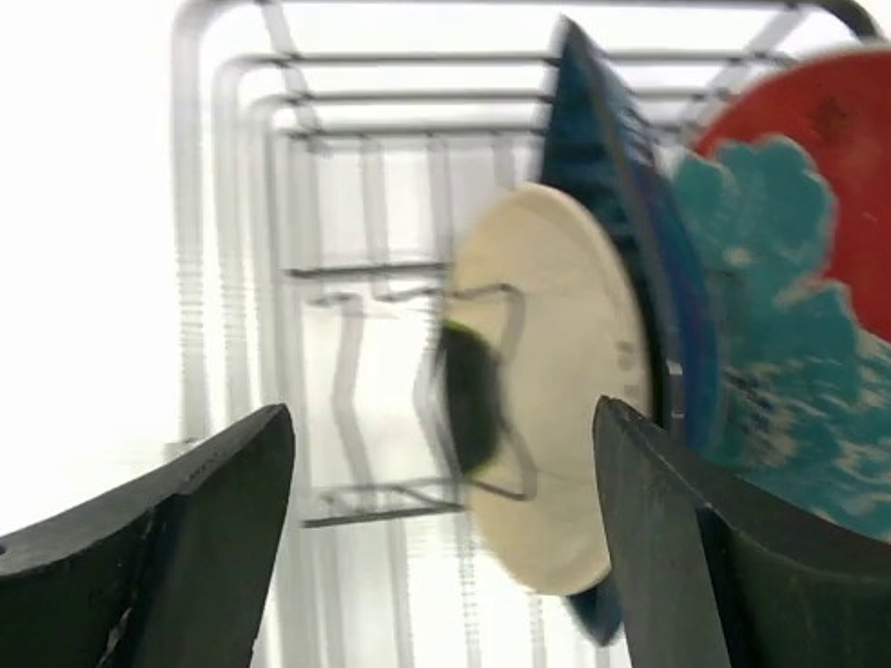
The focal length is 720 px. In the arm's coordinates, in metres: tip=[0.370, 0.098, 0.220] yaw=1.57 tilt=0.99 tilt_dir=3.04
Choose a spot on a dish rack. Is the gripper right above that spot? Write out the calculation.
Dish rack: pixel (345, 147)
Going straight down, the gripper lands at: (394, 407)
Gap right in the image ≈ -0.023 m
Gap up in the image ≈ 0.122 m
Image right, in the arm's axes = (cos(yaw), sin(yaw)) = (cos(1.57), sin(1.57)) = (0.001, 1.000)
Image up, in the arm's axes = (-sin(yaw), cos(yaw)) = (-1.000, 0.001)
Move = gap right * image right + gap up * image up = -0.023 * (0.001, 1.000) + 0.122 * (-1.000, 0.001) = (-0.122, -0.023) m
Goal = tip + move = (0.370, 0.098) + (-0.122, -0.023) = (0.248, 0.075) m
Length of the move = sqrt((-0.122)^2 + (-0.023)^2) = 0.124 m
Lined up (within 0.02 m)? 0.124 >= 0.02, so no
